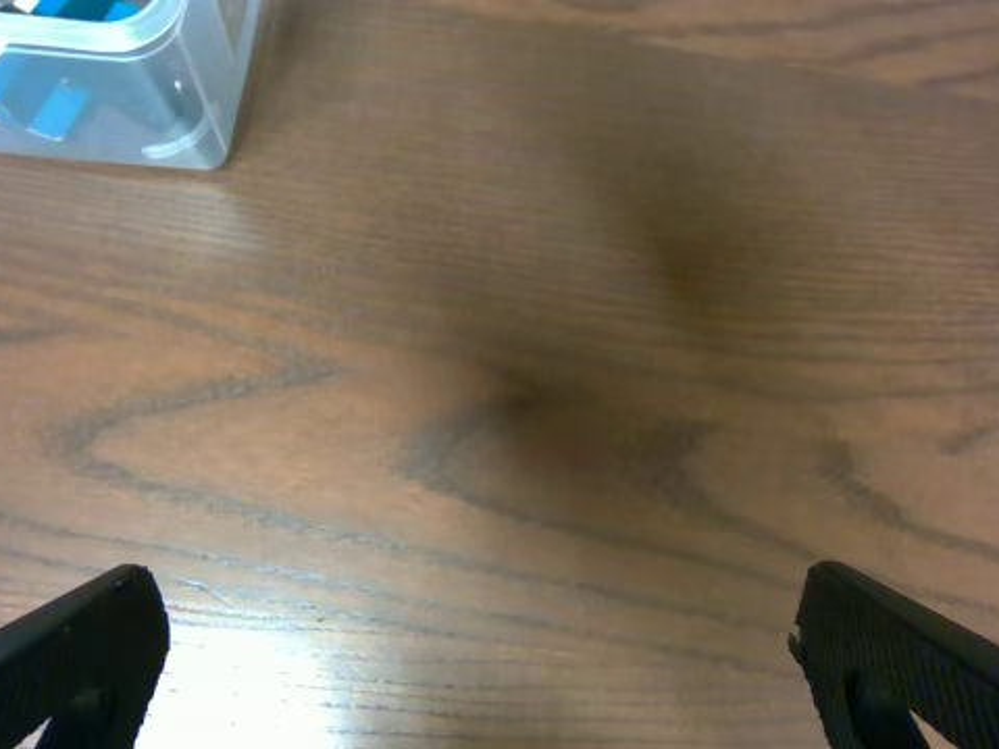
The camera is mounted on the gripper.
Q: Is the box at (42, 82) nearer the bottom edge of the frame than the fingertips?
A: Nope
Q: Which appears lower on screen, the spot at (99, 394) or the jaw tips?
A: The jaw tips
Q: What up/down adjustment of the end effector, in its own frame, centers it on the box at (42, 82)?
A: 2.6 inches up
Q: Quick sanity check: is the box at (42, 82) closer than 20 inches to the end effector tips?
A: Yep
